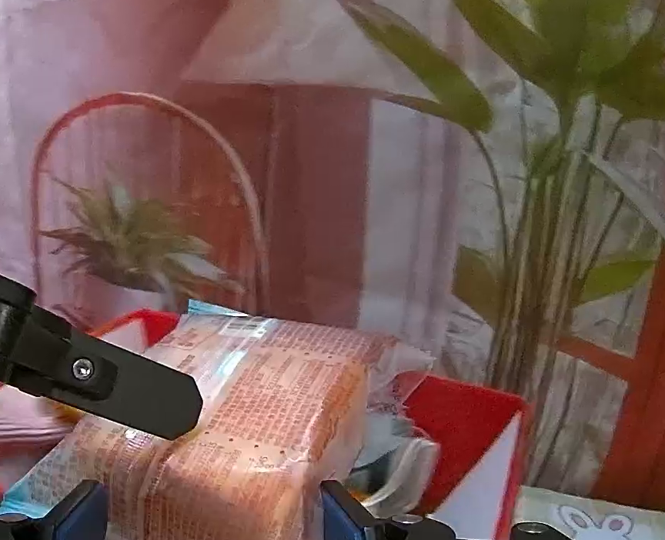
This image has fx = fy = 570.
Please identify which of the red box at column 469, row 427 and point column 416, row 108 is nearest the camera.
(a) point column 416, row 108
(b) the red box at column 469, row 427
(b)

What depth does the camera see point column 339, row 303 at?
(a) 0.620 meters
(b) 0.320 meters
(a)

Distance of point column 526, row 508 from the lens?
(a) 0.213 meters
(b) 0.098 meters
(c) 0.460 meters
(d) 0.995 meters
(c)

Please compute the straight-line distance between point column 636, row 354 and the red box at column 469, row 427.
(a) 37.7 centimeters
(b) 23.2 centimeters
(b)

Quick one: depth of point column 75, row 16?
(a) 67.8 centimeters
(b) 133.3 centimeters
(a)

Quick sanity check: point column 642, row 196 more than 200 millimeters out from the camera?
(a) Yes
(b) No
(a)

